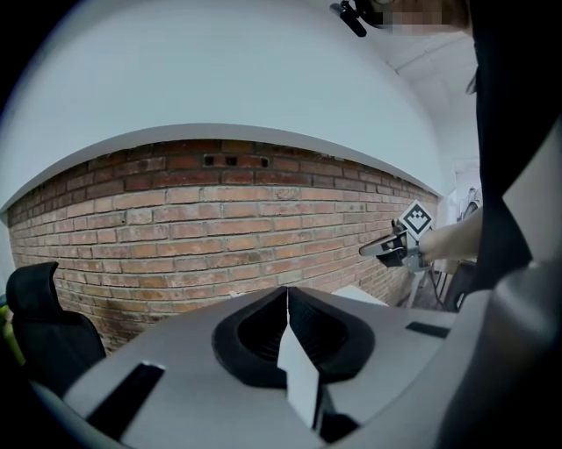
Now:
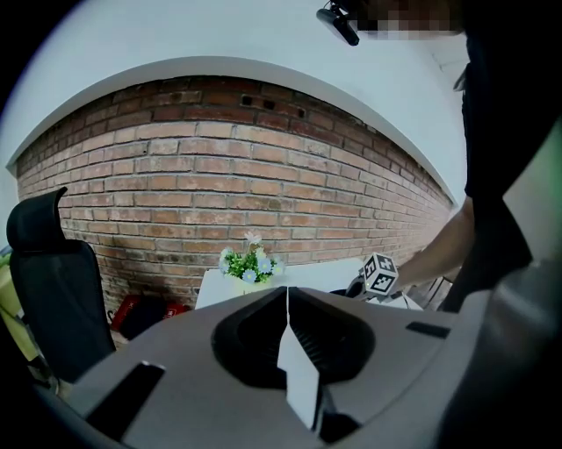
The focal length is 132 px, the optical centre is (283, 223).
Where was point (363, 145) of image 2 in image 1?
[333, 176]
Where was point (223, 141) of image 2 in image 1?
[193, 206]
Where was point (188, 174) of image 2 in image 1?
[166, 241]
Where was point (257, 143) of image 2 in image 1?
[226, 202]
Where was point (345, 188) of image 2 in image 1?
[322, 223]
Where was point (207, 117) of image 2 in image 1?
[174, 184]
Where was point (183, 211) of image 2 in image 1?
[168, 276]
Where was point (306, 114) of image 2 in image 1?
[269, 162]
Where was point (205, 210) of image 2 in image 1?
[187, 274]
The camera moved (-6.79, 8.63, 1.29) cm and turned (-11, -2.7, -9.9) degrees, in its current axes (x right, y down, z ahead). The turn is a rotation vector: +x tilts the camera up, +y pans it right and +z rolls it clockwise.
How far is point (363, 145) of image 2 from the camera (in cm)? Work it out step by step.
Match in image 1: (333, 176)
Lens distortion: too large to triangulate
Estimated depth ≈ 51.5 cm
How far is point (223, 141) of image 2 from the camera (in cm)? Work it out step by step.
Match in image 1: (193, 206)
Lens distortion: too large to triangulate
Estimated depth ≈ 37.3 cm
